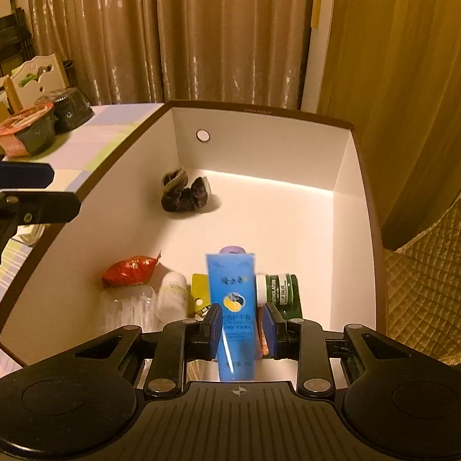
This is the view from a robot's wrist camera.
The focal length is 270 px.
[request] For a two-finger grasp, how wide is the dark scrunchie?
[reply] roughly 6.1 centimetres
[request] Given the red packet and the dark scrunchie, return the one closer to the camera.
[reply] That would be the red packet.
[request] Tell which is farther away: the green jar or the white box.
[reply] the white box
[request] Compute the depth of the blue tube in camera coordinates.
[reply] 22.4 centimetres from the camera.
